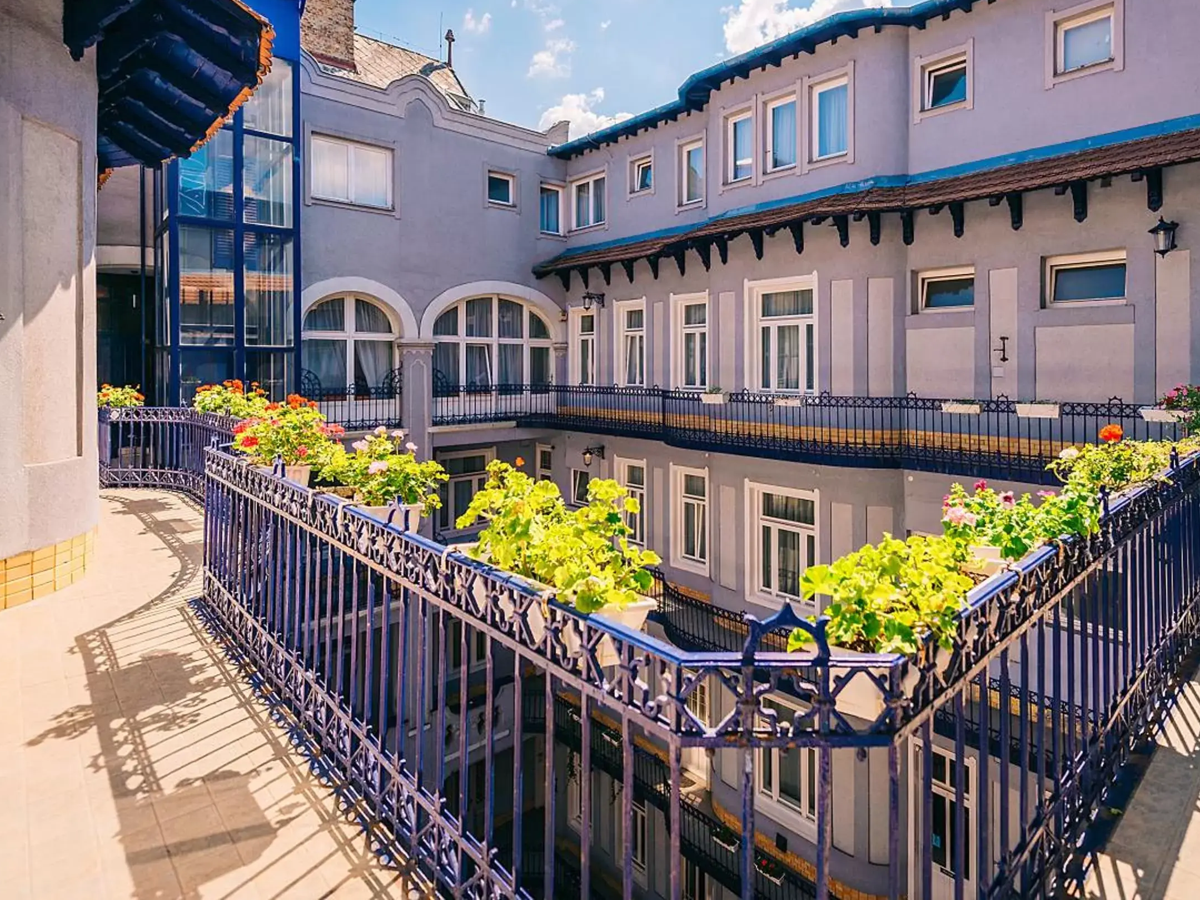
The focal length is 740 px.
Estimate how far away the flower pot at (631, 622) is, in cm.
281.4
